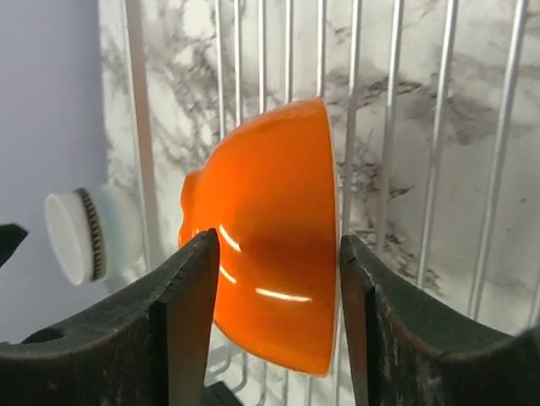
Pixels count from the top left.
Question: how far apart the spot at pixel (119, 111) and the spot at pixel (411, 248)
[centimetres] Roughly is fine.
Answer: Approx. 47 centimetres

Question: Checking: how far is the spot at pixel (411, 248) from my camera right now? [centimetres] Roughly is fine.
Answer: Approx. 25 centimetres

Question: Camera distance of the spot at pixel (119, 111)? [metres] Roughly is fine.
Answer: Approx. 0.61 metres

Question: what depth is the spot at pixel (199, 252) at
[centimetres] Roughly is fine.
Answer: Approx. 13 centimetres

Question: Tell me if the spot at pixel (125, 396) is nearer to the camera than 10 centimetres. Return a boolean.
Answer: True

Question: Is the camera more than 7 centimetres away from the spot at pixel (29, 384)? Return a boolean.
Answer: False

